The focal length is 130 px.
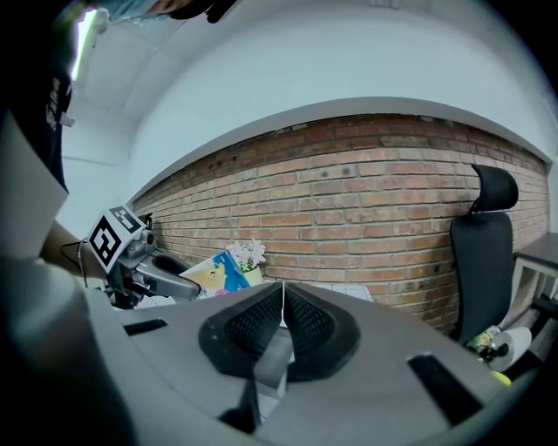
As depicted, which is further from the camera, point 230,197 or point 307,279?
point 230,197

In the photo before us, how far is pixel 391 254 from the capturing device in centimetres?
41.2

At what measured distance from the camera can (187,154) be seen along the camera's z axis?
63.6 centimetres

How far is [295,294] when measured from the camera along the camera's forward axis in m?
0.081

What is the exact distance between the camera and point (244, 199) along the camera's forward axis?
2.123 feet

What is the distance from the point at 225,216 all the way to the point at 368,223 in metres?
0.688

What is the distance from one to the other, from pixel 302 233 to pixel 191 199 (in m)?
0.806

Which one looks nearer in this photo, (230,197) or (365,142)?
(365,142)

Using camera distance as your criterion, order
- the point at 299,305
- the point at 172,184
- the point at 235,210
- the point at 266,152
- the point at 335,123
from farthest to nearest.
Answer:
1. the point at 172,184
2. the point at 235,210
3. the point at 266,152
4. the point at 335,123
5. the point at 299,305

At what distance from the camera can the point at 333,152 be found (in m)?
0.487

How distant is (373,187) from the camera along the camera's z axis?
43.6cm

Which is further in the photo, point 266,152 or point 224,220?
point 224,220

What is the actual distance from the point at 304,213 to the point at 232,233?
399mm

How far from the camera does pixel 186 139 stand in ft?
2.046

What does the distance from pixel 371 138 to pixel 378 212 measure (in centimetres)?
31.0

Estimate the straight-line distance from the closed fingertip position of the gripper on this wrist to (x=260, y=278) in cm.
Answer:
50.8

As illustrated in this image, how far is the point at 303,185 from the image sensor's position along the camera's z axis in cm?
53.6

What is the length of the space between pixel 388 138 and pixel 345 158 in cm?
21.2

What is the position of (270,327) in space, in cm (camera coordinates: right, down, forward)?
(-0.7, 7.6, 7.8)

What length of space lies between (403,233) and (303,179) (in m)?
0.453

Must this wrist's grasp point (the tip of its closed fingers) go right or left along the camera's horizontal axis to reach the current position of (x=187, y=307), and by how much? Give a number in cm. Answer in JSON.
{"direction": "left", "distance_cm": 4.0}

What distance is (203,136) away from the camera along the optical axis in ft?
1.847

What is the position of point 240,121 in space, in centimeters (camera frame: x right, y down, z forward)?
(-17.5, -42.7, 47.8)

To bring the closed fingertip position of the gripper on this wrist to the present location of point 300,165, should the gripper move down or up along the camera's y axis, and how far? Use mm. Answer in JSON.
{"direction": "up", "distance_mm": 287}

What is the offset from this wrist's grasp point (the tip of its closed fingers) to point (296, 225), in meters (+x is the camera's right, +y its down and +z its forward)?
(0.071, -0.032, 0.445)

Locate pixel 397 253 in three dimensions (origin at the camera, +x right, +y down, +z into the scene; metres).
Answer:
(0.449, 0.127, 0.403)

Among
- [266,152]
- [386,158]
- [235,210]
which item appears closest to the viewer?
[386,158]
